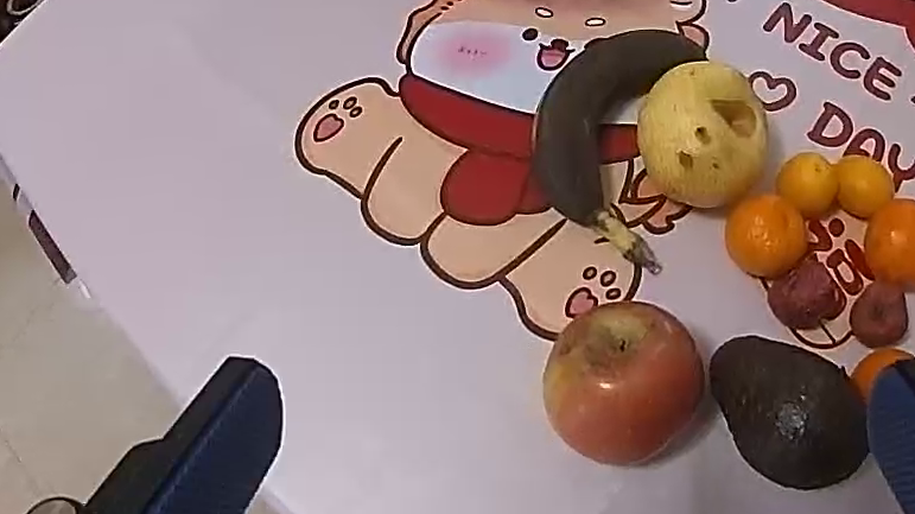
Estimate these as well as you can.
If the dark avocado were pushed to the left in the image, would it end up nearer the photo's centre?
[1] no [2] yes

2

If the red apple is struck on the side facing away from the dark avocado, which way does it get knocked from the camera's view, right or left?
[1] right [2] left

1

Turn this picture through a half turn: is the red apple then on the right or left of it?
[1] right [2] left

2

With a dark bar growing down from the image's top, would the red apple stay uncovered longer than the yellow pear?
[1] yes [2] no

1

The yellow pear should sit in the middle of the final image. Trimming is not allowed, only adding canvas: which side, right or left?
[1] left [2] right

2

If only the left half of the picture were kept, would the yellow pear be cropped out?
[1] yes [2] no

1

